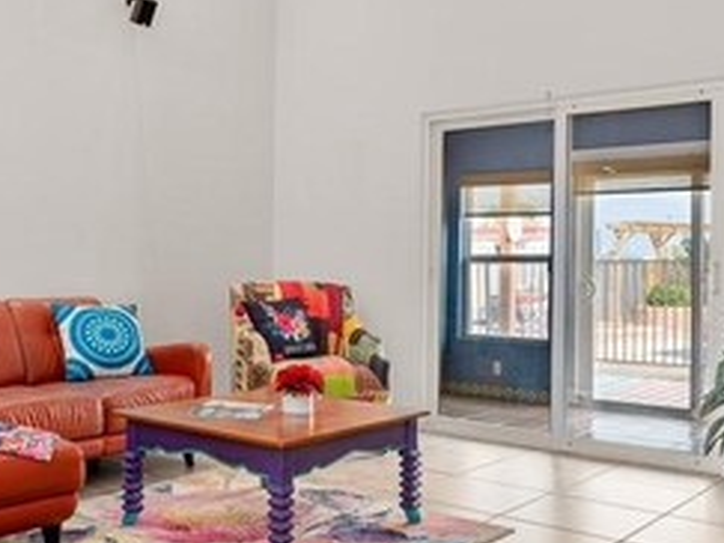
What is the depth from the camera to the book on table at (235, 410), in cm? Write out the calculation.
Edge pixels: (197, 406), (274, 409)
Actual size across the line of sight ~ 31.9 cm
Size in pixels = sqrt((274 - 197)**2 + (409 - 406)**2) = 77 px
Focal length ~ 930 px
Distance from the camera = focal length * actual size / size in pixels = 930 * 31.9 / 77 = 385.3 cm
